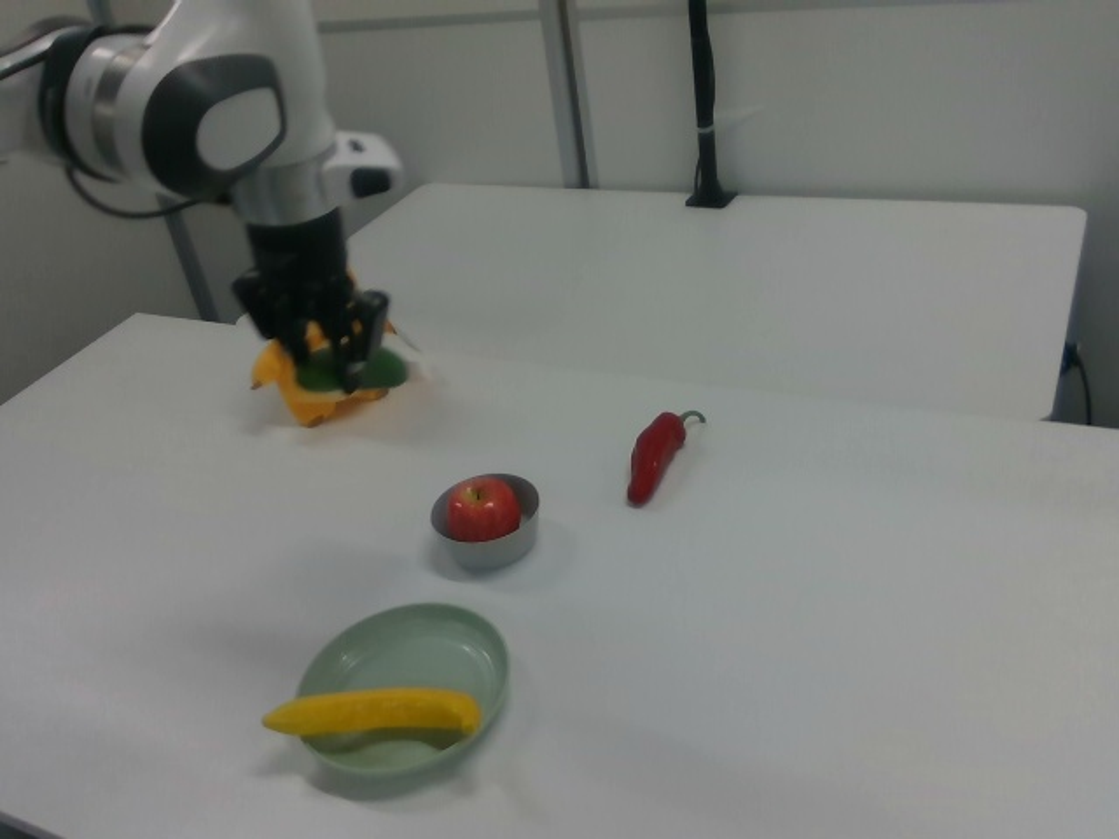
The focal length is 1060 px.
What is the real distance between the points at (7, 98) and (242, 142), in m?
0.151
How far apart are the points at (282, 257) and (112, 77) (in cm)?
18.9
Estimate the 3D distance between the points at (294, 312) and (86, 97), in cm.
25.5
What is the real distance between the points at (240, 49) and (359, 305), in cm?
23.0
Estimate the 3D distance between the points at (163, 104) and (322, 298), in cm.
23.6
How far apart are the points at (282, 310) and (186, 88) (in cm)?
25.0
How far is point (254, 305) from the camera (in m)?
0.904
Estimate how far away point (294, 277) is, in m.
0.835
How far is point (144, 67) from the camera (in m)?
0.670
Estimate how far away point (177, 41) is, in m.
0.681
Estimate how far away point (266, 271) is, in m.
0.840
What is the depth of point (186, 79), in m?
0.669
